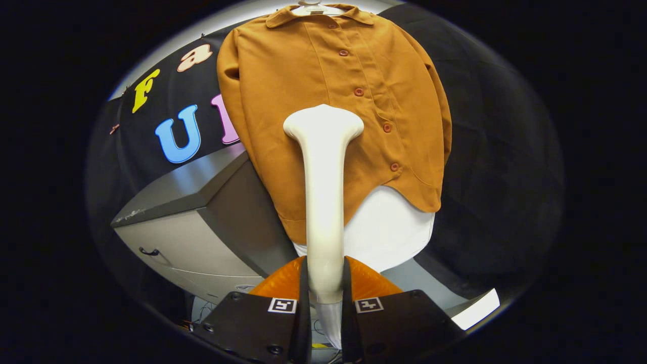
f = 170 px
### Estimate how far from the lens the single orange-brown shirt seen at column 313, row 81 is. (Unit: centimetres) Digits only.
20.7

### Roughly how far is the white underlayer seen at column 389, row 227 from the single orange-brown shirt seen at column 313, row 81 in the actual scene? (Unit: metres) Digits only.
0.357

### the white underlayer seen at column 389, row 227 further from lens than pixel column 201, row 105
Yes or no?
no

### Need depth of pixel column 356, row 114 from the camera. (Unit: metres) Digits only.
0.236

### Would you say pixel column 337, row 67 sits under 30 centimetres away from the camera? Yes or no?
yes

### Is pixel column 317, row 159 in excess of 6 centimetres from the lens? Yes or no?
yes

